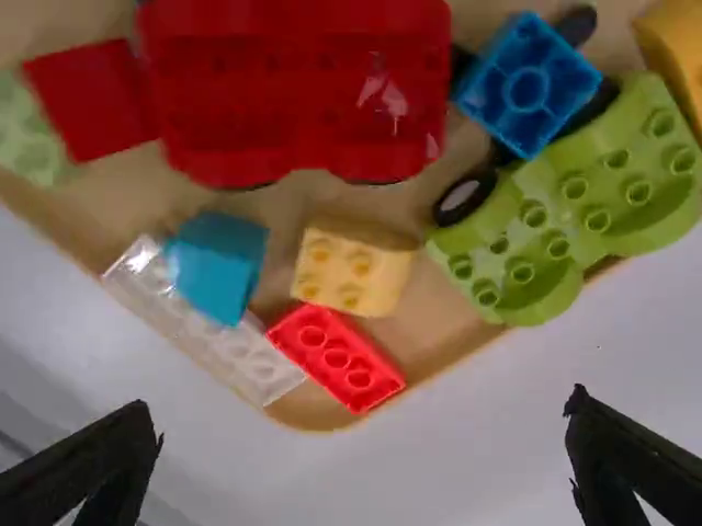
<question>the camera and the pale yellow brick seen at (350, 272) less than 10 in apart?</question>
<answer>yes</answer>
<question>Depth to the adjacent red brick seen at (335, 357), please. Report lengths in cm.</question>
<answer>20.3 cm</answer>
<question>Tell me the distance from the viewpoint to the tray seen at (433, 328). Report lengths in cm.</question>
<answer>21.0 cm</answer>
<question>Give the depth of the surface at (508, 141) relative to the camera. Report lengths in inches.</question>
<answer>5.8 in</answer>
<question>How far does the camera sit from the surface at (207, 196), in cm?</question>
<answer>18.3 cm</answer>
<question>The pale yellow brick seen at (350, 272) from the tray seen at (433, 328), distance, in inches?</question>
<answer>2.4 in</answer>
